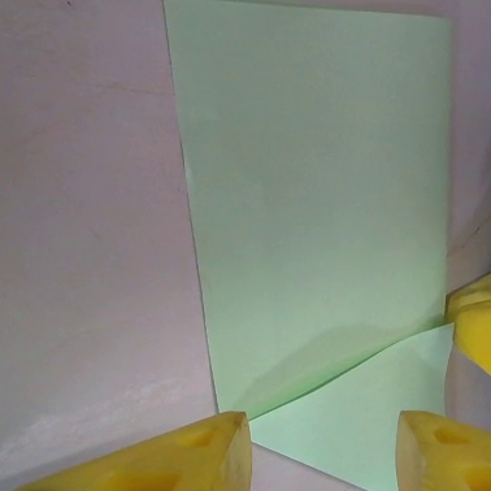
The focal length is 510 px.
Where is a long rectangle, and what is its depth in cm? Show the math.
Location: (314, 196)
Edge pixels: (307, 7), (307, 391)
Size in the image = 391 − 7 = 384 px
Real size ≈ 10.5 cm
Depth = focal length × real size / size in the image = 510 × 10.5 / 384 = 13.9 cm
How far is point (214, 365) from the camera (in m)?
0.13
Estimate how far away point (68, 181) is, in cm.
9.5
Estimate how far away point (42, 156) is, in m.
0.09
